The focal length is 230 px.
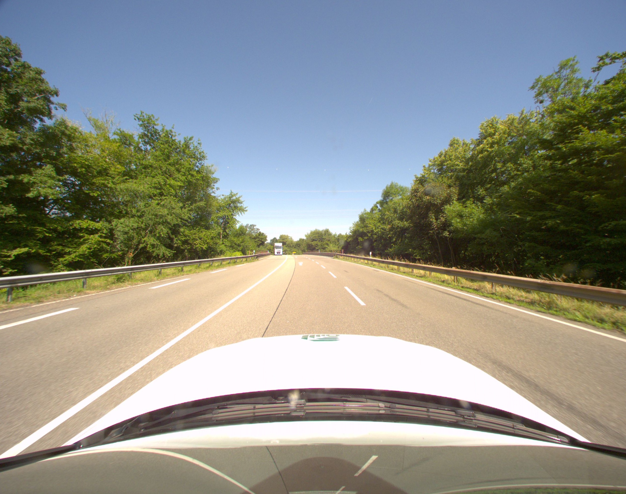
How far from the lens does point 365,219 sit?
3597 cm

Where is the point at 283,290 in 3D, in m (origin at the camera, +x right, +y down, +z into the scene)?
(-1.23, 1.60, 8.53)

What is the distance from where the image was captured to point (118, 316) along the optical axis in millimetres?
5356

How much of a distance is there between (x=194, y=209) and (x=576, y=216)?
87.3ft

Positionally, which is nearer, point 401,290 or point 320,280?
point 401,290

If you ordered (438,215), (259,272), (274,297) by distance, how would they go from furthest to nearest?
(438,215), (259,272), (274,297)

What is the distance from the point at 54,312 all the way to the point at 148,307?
205 cm

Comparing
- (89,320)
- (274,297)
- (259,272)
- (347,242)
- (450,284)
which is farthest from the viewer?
(347,242)

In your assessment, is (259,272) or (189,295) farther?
(259,272)

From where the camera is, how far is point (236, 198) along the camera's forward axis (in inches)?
1717

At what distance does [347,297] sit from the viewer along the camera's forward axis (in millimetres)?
7139

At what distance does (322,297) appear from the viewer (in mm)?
7200

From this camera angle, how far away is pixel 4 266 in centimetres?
1128

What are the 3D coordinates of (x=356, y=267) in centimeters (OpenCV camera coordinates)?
(310, 168, 1838)

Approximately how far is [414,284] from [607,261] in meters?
6.09

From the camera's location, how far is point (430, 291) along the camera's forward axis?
7.89m

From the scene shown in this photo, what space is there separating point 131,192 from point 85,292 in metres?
13.2

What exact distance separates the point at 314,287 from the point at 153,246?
59.1 ft

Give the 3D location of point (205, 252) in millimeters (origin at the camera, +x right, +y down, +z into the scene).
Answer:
(-17089, 1099, 35899)

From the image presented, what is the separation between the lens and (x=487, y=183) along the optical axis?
59.8 feet

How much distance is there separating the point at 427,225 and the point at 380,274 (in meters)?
9.37

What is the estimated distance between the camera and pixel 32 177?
1304 cm

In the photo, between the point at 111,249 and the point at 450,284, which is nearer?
the point at 450,284
